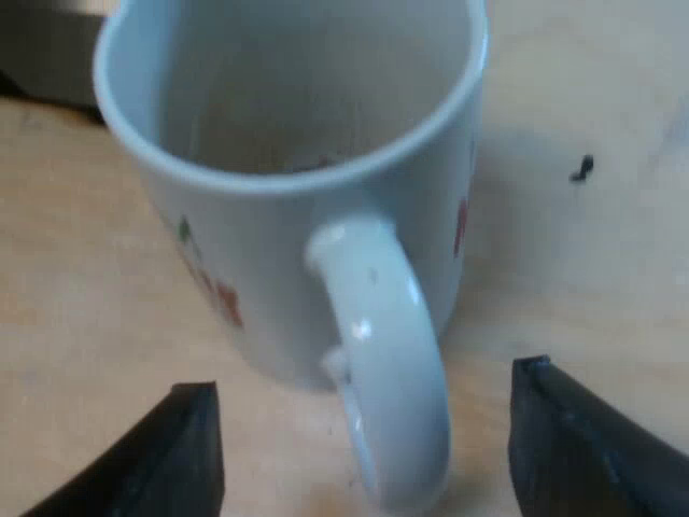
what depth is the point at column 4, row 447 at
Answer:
19.4 cm
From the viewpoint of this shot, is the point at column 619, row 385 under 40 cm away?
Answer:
Yes
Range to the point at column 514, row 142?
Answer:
24.3 cm
